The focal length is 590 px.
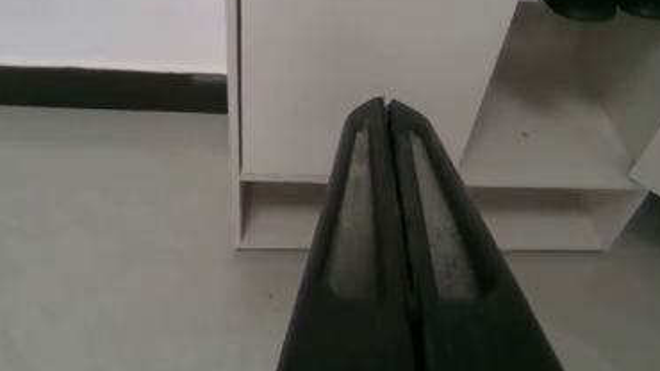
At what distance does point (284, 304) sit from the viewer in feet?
2.23

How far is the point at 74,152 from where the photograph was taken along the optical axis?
78.7 cm

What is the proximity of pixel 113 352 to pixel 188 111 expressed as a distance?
1.184ft

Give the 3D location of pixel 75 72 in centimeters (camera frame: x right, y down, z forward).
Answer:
(-35.4, -15.8, 80.3)

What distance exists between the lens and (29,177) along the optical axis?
755 millimetres

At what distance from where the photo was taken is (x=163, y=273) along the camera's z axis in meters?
0.69

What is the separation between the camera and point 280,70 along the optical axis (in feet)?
1.66

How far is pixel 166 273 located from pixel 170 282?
0.01 meters

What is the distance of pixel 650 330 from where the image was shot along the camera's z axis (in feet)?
2.32

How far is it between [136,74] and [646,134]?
0.67 m

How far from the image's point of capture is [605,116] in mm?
759

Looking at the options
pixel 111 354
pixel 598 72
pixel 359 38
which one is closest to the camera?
pixel 359 38

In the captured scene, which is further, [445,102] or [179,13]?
[179,13]

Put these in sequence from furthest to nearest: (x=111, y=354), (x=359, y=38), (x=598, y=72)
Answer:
(x=598, y=72) → (x=111, y=354) → (x=359, y=38)

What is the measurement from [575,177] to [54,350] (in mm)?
606

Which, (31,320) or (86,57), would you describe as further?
(86,57)

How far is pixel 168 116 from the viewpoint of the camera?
2.749 ft

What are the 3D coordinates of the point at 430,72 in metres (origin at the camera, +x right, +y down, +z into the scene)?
(0.092, -0.104, 0.528)

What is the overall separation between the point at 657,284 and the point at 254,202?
52.9 centimetres

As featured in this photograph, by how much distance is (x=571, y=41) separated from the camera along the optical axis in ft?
2.72

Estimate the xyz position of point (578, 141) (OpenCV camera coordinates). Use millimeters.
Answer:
(312, -55, 725)

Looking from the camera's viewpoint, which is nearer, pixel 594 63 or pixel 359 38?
pixel 359 38

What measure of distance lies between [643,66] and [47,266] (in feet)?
2.42
